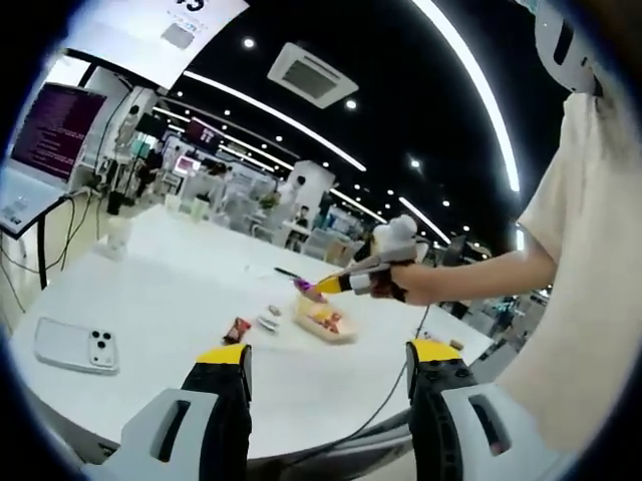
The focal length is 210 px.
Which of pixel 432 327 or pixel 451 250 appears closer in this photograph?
pixel 432 327

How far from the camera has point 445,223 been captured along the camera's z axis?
4976 mm

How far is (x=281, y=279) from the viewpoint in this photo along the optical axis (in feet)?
2.618

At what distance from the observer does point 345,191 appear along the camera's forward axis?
5371 millimetres

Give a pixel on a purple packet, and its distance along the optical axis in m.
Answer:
(304, 286), 0.372 m

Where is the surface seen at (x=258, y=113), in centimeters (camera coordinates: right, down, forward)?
(-166.2, -326.9, 438.2)

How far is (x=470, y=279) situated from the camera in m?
0.277

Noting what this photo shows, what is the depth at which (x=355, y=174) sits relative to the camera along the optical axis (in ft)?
17.240

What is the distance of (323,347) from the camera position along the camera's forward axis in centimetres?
46.4

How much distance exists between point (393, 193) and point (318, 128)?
8.236 feet

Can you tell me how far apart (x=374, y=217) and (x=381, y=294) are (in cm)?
498.6

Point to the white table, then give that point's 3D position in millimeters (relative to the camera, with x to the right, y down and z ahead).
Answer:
(181, 291), at (-321, 103, 387)

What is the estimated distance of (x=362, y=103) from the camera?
2.627 metres

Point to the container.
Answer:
(326, 323)

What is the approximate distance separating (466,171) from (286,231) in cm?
324.7

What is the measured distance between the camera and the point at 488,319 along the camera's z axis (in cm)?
369.9

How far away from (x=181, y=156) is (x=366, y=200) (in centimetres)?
436.4

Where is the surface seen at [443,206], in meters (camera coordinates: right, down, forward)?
(2.901, -0.930, 4.565)

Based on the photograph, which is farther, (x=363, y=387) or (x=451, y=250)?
(x=451, y=250)

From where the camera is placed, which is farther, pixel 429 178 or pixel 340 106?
pixel 429 178
